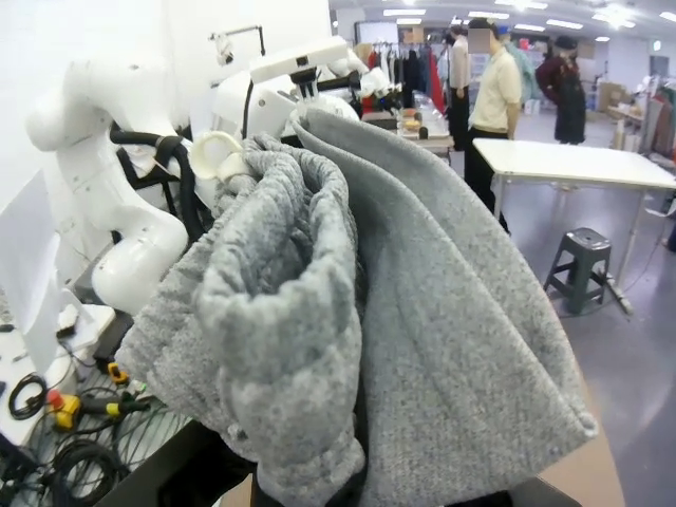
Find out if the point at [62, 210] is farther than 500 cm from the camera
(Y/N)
N.
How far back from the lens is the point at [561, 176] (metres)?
That's 1.52 m.
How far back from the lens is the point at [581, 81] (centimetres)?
About 298 cm.
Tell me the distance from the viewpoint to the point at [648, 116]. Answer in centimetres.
Depth: 332 cm.
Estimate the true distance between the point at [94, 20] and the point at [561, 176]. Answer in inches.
148 in or so.
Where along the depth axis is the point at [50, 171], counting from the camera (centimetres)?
222 cm, roughly.
